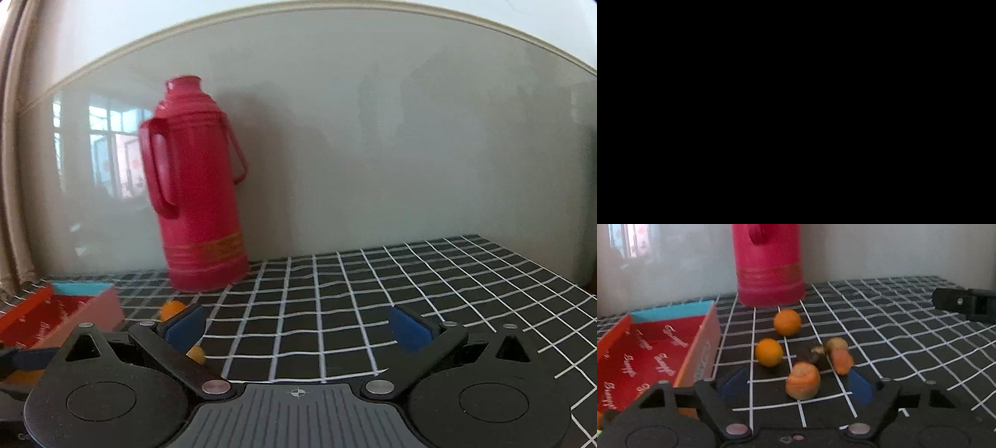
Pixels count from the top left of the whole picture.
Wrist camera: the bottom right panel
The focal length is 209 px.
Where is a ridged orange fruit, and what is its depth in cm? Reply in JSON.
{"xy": [803, 379], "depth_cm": 18.6}
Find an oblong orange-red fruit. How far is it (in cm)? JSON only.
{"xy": [840, 359], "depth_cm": 21.8}
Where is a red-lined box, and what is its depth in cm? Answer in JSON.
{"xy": [637, 354], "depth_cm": 25.4}
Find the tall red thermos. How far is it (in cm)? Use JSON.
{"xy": [767, 242], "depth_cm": 35.5}
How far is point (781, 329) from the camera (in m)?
0.289
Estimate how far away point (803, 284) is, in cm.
44.2
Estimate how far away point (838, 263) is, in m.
0.543
